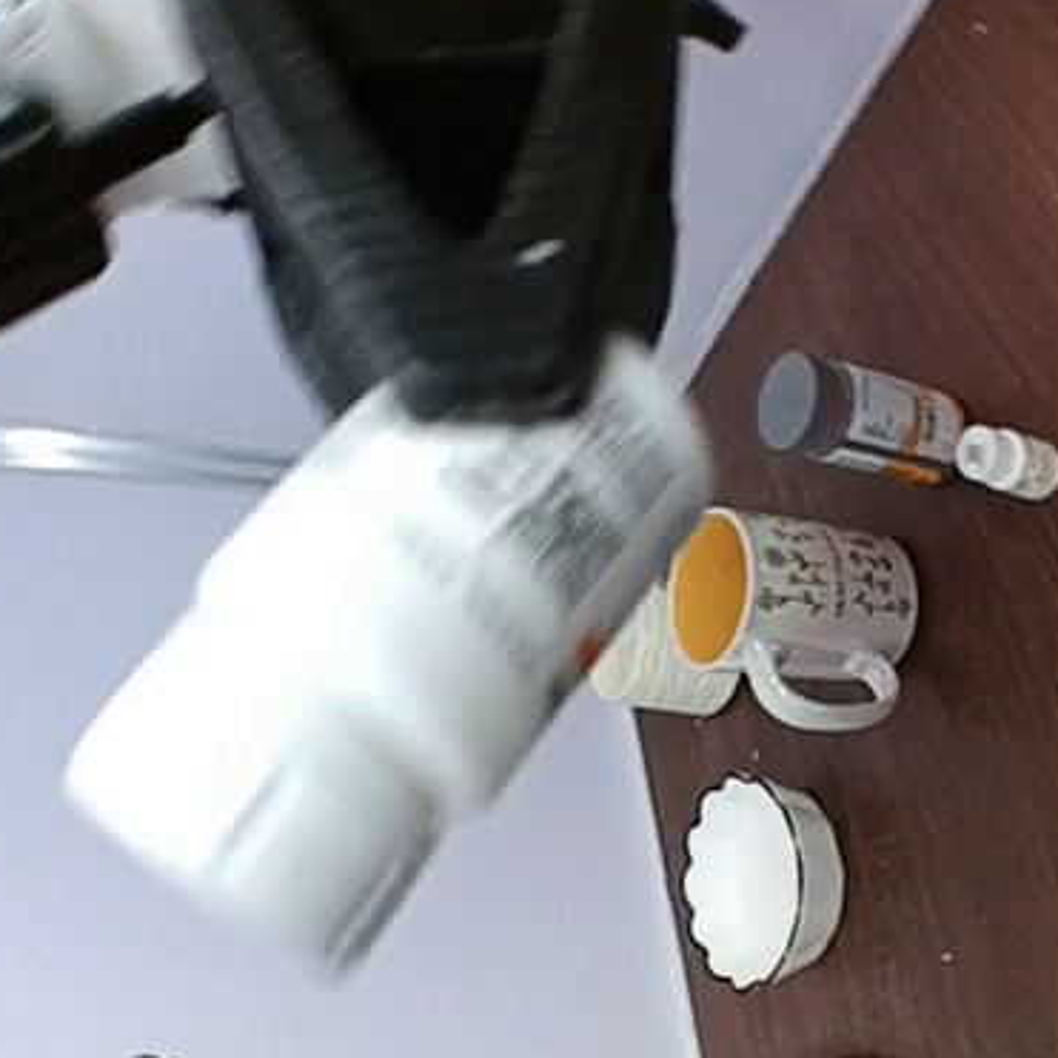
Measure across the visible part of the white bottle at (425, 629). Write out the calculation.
Actual span ≈ 3.0 cm
Endpoints: (261, 506), (546, 719)
Span in pixels = √((546 − 261)² + (719 − 506)²) = 356 px
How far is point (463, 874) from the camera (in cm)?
75.0
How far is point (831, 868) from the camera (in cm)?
55.1
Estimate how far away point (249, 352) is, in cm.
78.4
